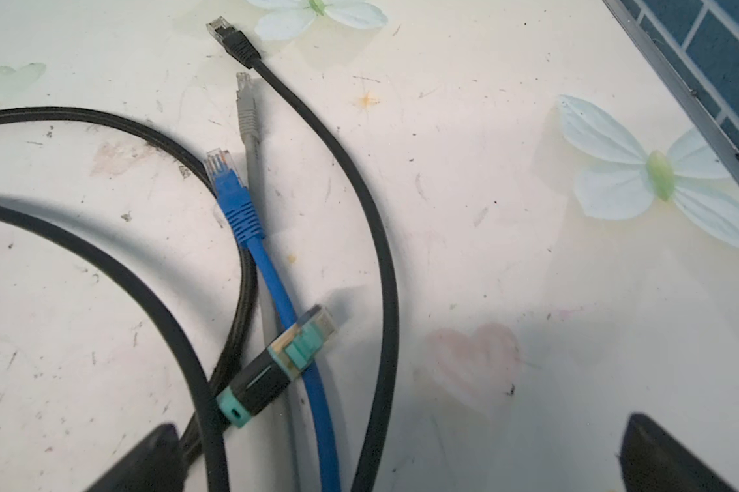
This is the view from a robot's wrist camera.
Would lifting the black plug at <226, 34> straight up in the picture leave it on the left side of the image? yes
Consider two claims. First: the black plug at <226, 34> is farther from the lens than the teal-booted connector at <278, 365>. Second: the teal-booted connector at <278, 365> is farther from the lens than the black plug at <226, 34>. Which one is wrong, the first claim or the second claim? the second claim
